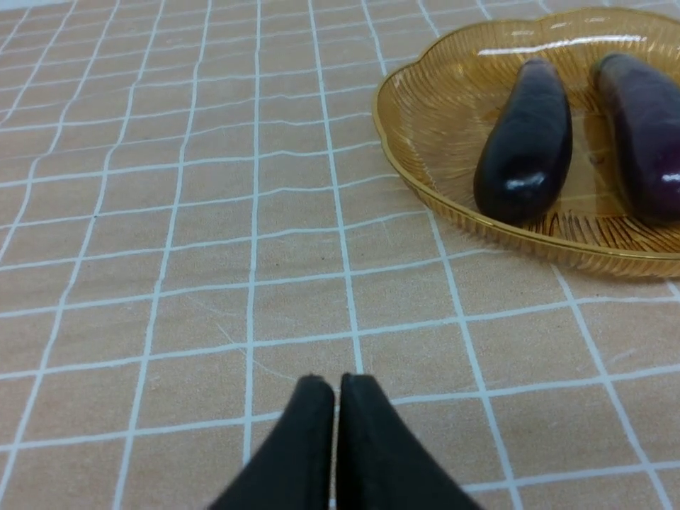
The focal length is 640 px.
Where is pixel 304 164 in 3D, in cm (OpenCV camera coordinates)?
(-2.2, -5.5, 39.1)

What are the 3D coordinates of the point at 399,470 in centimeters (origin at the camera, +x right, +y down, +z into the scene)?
(0.8, 2.8, 8.2)

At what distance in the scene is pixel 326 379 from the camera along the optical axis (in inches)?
10.65

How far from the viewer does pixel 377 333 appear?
0.286 m

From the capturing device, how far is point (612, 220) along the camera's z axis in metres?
0.323

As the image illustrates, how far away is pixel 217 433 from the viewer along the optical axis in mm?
255

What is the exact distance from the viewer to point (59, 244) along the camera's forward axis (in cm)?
35.4

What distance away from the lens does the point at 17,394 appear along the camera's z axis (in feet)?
0.912

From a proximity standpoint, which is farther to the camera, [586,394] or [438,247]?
[438,247]

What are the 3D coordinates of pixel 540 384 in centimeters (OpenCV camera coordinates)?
(8.0, 5.2, 26.0)

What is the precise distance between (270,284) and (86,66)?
12.84 inches

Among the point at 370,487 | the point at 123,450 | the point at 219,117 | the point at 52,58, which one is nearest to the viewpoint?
the point at 370,487

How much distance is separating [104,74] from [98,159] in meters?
0.133

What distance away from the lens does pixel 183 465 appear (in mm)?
246

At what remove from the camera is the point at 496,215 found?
0.314 metres

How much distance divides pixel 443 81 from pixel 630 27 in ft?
0.391

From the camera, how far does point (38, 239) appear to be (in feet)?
1.176

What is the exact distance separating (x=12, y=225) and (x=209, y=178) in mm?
117

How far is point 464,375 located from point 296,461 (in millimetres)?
192

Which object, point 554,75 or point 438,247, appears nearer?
point 438,247

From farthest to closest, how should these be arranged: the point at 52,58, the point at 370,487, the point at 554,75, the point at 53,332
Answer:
the point at 52,58 → the point at 554,75 → the point at 53,332 → the point at 370,487

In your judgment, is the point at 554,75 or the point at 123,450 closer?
the point at 123,450

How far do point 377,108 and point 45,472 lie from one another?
0.243 metres
